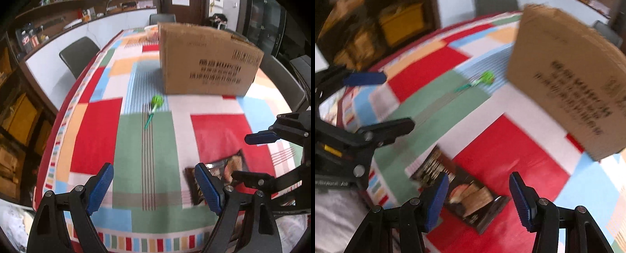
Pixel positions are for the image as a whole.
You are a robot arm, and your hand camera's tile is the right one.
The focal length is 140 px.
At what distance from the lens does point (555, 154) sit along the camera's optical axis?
178mm

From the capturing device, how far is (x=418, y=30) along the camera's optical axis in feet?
2.813

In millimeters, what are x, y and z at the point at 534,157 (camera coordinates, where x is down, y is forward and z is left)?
(43, 179, -91)

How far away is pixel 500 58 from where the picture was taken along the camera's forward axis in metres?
0.281

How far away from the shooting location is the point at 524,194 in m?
0.079

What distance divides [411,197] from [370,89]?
0.863 ft

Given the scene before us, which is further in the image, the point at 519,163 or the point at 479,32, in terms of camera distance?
the point at 479,32

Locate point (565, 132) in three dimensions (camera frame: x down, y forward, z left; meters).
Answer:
(0.007, 0.193, -0.157)

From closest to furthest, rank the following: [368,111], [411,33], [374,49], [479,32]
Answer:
1. [368,111]
2. [479,32]
3. [374,49]
4. [411,33]

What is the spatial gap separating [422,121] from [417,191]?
0.353 ft

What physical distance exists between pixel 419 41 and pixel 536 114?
374mm

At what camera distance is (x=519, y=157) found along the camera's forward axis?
18.0 cm

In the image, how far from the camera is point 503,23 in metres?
0.387

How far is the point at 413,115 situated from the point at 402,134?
0.374 ft

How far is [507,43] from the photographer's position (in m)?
0.314

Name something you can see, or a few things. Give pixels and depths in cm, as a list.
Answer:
- dark snack packet (471, 196): 14.6 cm

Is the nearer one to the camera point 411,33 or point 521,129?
point 521,129

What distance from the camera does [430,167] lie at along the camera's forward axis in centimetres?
16.4
